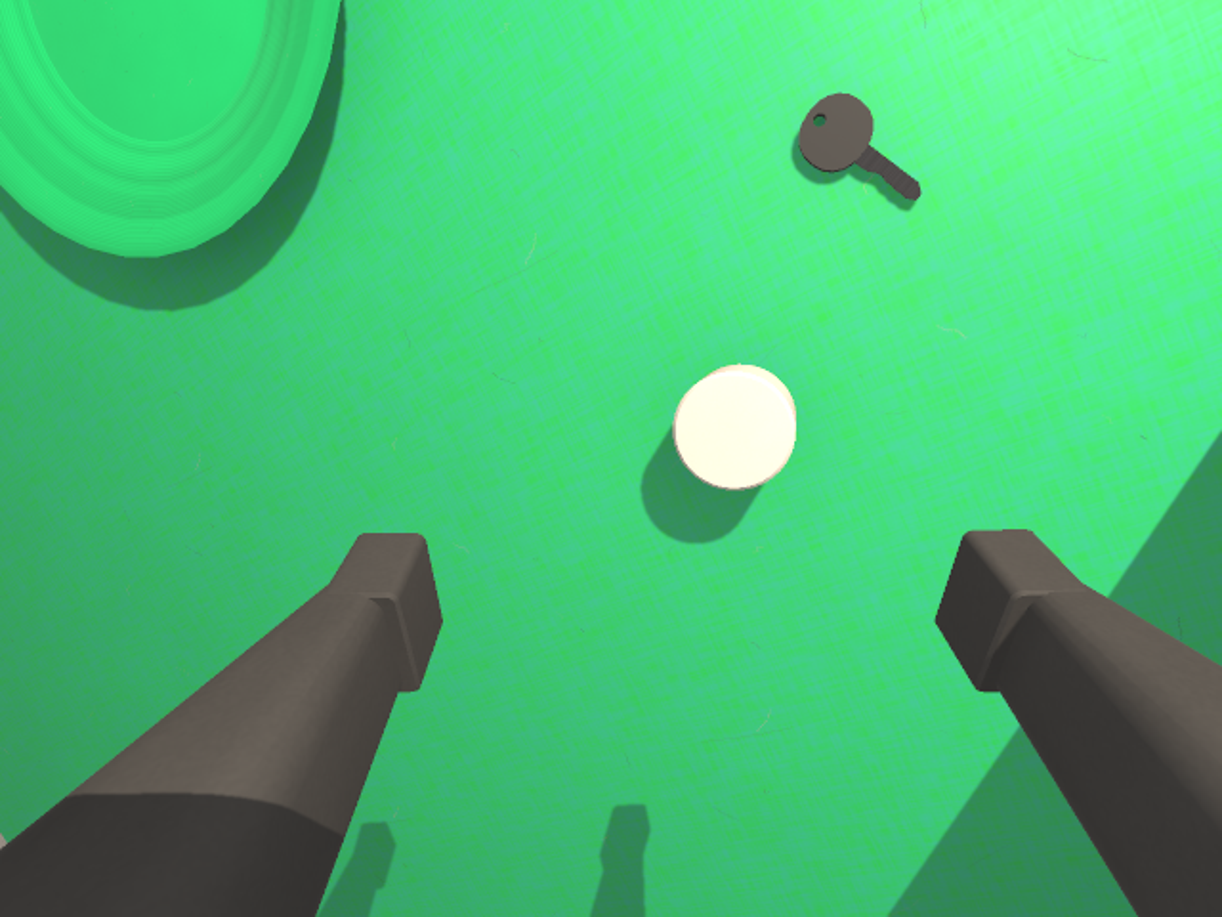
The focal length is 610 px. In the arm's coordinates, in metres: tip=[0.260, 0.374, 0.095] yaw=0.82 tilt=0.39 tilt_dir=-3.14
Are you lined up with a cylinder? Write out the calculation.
Cylinder: pixel (736, 426)
Where the gripper would land: (748, 433)
Offset right in the image: about -0.005 m
Offset up in the image: about 0.002 m
Image right, in the arm's axes = (cos(yaw), sin(yaw)) = (cos(0.82), sin(0.82)) = (0.682, 0.731)
Image up, in the arm's axes = (-sin(yaw), cos(yaw)) = (-0.731, 0.682)
Move = offset right * image right + offset up * image up = -0.005 * (0.682, 0.731) + 0.002 * (-0.731, 0.682) = (-0.005, -0.002) m
Target = tip + move = (0.260, 0.374) + (-0.005, -0.002) = (0.255, 0.372) m
Distance to move = sqrt((-0.005)^2 + (-0.002)^2) = 0.005 m
Lined up (within 0.02 m)? 0.005 < 0.02, so yes
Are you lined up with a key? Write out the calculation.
Key: pixel (848, 142)
Where the gripper would land: (748, 433)
Offset right in the image: about 0.027 m
Offset up in the image: about 0.093 m
Image right, in the arm's axes = (cos(yaw), sin(yaw)) = (cos(0.82), sin(0.82)) = (0.682, 0.731)
Image up, in the arm's axes = (-sin(yaw), cos(yaw)) = (-0.731, 0.682)
Move = offset right * image right + offset up * image up = 0.027 * (0.682, 0.731) + 0.093 * (-0.731, 0.682) = (-0.050, 0.083) m
Target = tip + move = (0.260, 0.374) + (-0.050, 0.083) = (0.210, 0.457) m
Distance to move = sqrt((-0.050)^2 + 0.083^2) = 0.097 m
Lined up (within 0.02 m)? 0.097 >= 0.02, so no
